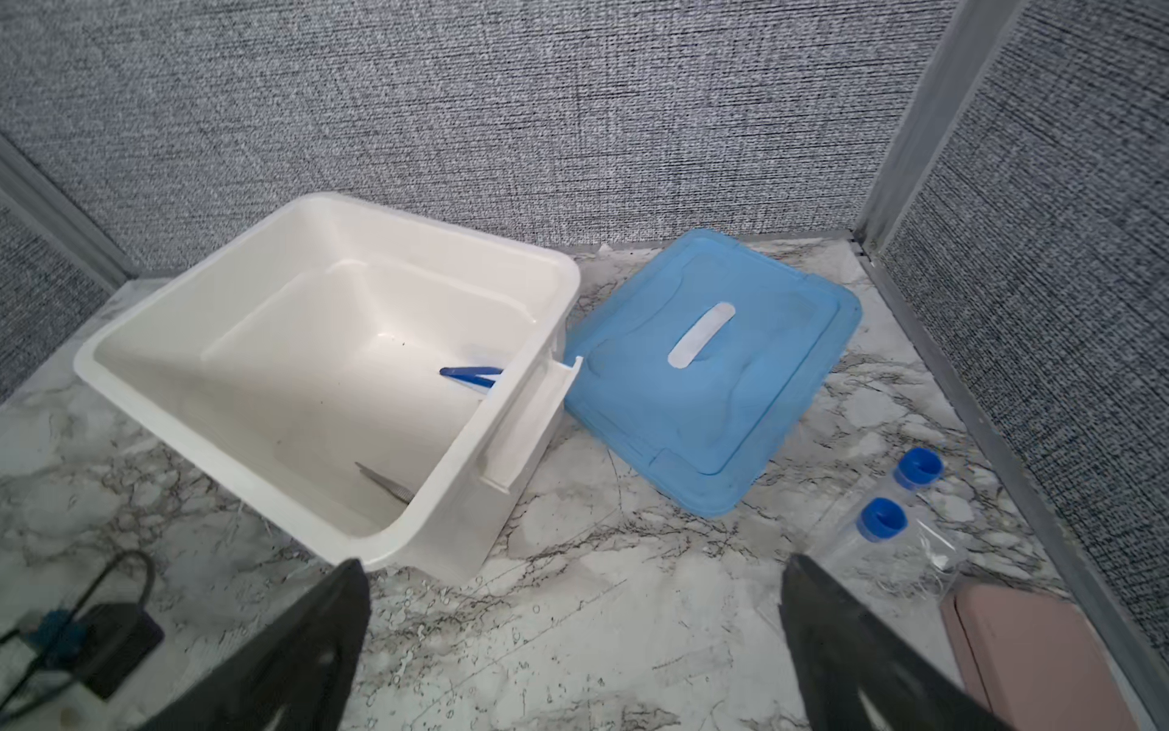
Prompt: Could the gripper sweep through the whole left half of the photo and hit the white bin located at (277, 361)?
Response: yes

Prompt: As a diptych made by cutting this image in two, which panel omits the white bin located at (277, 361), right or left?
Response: right

